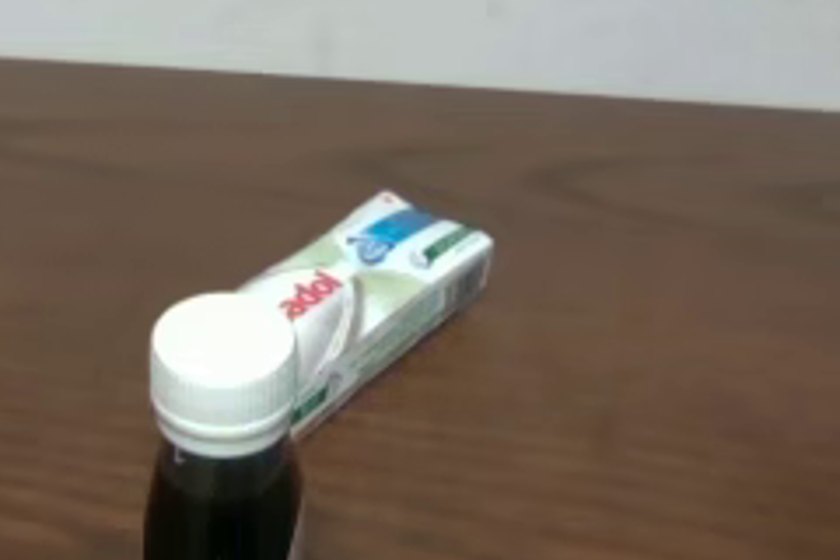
Prompt: How much jaw opening does the white cap require (centimeters)?
Response: ~2.9 centimeters

